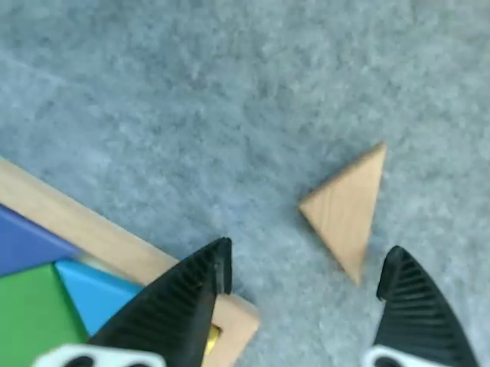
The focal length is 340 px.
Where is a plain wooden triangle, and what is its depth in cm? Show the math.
Location: (349, 206)
Endpoints: (302, 199), (372, 213)
Size in the image = sqrt((372 - 302)^2 + (213 - 199)^2) = 71 px
Physical size: about 2.3 cm
Distance from the camera = focal length * physical size / size in the image = 340 * 2.3 / 71 = 11.0 cm
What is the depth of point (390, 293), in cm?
10.0
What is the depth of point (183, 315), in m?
0.085
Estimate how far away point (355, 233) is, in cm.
11.5
